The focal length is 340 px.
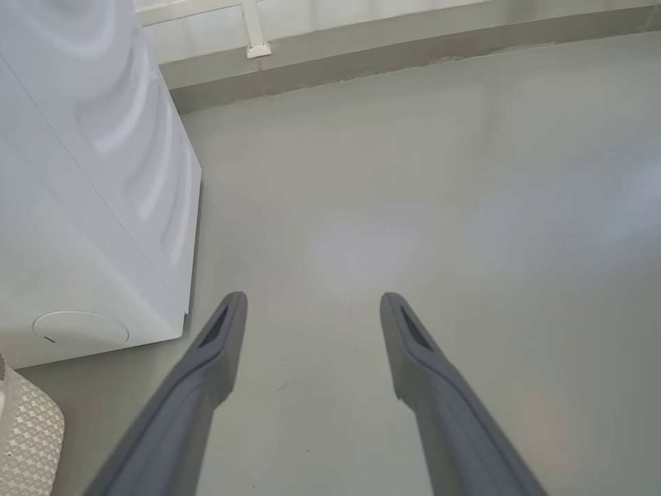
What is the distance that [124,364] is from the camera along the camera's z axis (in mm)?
430

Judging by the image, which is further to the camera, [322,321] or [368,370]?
[322,321]

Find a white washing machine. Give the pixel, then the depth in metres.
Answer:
[14,207], 0.243 metres

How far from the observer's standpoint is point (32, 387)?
1.114 feet

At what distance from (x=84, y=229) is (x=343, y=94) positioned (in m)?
0.70

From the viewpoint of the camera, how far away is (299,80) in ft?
2.81

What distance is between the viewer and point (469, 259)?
1.585 feet

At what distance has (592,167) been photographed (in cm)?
57.7

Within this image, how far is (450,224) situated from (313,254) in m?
0.21

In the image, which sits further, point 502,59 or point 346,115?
point 502,59

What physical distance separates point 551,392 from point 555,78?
28.63 inches

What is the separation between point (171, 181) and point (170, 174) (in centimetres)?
1.0

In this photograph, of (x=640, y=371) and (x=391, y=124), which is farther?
(x=391, y=124)

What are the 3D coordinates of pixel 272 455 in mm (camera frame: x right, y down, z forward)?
(-60, 216, 345)

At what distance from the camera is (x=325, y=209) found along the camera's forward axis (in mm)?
577

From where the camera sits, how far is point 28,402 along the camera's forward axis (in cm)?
32.3

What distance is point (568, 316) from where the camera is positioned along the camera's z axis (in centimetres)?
41.3

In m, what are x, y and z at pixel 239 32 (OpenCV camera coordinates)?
(-0.243, -0.581, 0.878)
